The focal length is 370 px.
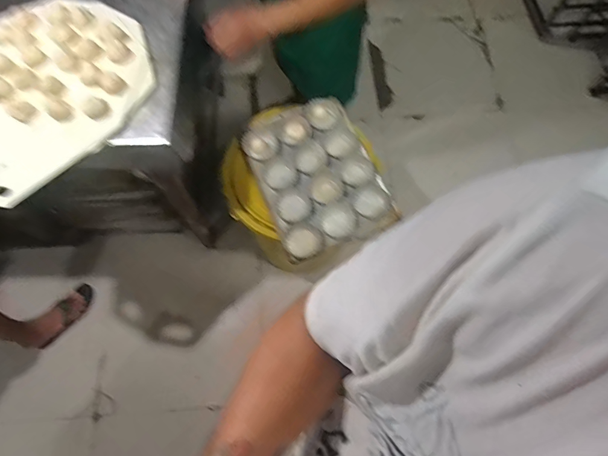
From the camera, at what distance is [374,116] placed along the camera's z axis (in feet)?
5.747

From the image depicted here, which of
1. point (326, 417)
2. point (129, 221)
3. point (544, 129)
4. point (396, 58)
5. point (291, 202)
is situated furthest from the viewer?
point (396, 58)

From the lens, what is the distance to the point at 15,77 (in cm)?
77.4

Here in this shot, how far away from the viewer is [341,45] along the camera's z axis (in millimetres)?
1516

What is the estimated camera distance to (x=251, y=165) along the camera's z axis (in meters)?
1.065

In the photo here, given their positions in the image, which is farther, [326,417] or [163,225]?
[163,225]

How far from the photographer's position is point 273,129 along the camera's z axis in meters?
1.088

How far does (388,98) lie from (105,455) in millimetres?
1825

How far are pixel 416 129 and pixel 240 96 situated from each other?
2.776ft

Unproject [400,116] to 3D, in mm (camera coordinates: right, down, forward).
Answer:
(459, -534, 1779)

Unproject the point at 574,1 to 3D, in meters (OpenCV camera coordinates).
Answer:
(1.216, -1.018, 1.675)

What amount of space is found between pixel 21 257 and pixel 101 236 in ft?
1.005

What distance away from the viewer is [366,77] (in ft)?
5.522

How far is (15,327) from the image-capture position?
1.231 metres

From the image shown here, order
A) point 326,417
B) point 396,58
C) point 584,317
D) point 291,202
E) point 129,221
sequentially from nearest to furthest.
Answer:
point 584,317, point 326,417, point 291,202, point 129,221, point 396,58

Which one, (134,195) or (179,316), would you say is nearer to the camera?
(134,195)

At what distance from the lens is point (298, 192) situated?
1020 millimetres

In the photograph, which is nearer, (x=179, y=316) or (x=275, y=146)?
(x=275, y=146)

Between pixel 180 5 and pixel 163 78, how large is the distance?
21.8cm

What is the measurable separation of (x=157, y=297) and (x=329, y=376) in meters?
1.258

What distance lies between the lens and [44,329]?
4.351 feet

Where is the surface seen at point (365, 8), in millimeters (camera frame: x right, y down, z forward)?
(313, -1114, 1889)

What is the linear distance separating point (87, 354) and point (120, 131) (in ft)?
3.125
